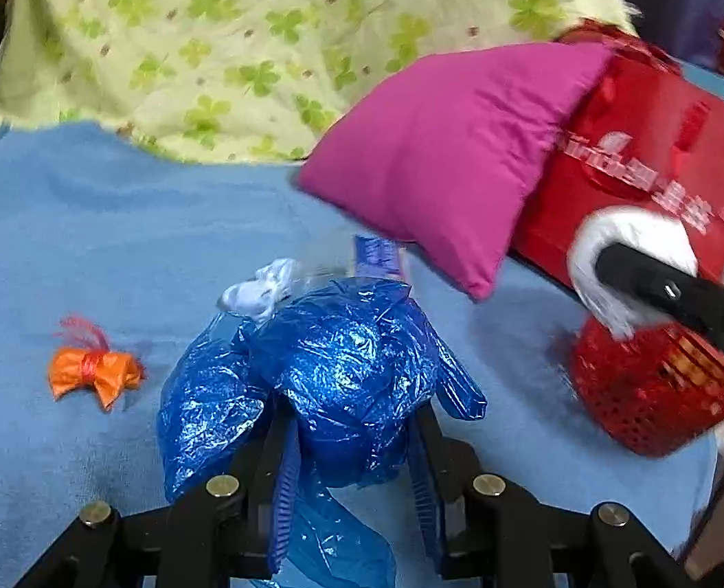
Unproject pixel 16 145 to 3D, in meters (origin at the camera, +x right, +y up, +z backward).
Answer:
(-0.548, 0.241, -0.473)

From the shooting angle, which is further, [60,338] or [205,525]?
[60,338]

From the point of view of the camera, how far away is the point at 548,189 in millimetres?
516

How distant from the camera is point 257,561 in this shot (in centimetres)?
6.3

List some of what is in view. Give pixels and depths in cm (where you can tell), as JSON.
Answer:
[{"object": "red mesh basket", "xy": [646, 398]}, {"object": "orange tied wrapper", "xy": [96, 374], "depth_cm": 23.9}, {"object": "red paper bag", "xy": [659, 171], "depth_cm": 39.6}, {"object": "small pale blue knotted bag", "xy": [261, 291], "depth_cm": 33.6}, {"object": "crumpled blue plastic bag", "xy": [343, 370], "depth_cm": 11.0}, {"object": "blue box", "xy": [378, 257], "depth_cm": 38.7}]

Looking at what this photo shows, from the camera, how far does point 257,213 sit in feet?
1.74

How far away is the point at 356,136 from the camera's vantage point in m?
0.55

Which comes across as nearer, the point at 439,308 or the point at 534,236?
the point at 439,308

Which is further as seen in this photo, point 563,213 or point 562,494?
point 563,213

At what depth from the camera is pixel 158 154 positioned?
2.209 ft

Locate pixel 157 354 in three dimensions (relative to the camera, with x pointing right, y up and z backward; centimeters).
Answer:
(-15.8, -4.7, -29.7)

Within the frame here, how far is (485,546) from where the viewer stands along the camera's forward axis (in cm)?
6.5

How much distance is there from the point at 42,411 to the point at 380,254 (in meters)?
0.32

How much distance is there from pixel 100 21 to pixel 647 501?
1.18 m

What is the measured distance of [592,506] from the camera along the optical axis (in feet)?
0.83

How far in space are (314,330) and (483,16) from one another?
806mm

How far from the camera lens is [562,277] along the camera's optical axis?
52.0cm

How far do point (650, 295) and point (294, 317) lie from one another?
12.6 cm
